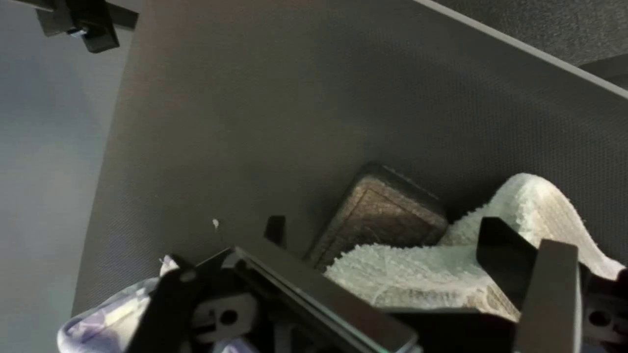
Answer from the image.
I need to know: is the marker eraser located at 387,211 over 30 cm from the camera? (yes/no) No
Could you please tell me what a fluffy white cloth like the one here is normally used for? Wiping or drying things
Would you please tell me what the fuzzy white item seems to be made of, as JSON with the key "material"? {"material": "fabric"}
How far apart, point to point, are the spot at pixel 181,219 and the spot at pixel 374,310? 19.7 cm
Work out how far the spot at pixel 175,81 is from the camera's viewpoint. 21.9 cm
what's the real distance the marker eraser located at 387,211 to the spot at pixel 175,81 14.9 cm
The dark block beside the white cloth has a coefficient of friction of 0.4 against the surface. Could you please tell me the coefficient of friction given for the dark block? The dark block's coefficient of friction is 0.4.
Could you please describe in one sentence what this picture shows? A gripper is held over a dark grey surface on which a dark, worn block and a fuzzy white cloth lie side by side, with a pale, purple-marked item at the lower left.
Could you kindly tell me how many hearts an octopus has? An octopus has three hearts.
